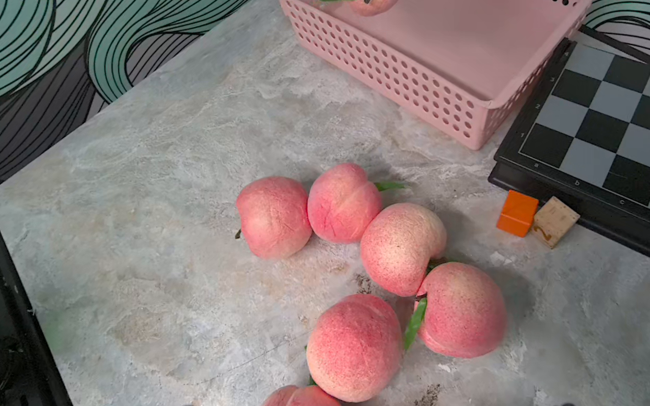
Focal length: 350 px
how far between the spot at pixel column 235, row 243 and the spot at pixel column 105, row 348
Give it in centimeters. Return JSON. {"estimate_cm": 16.5}
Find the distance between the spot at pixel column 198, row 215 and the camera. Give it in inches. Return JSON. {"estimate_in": 17.5}
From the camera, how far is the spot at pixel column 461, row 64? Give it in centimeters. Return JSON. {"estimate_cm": 43.9}
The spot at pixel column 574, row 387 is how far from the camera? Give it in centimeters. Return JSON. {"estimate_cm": 26.6}
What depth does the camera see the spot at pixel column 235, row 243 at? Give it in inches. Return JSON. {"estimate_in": 16.3}
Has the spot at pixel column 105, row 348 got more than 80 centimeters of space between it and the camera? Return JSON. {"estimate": false}
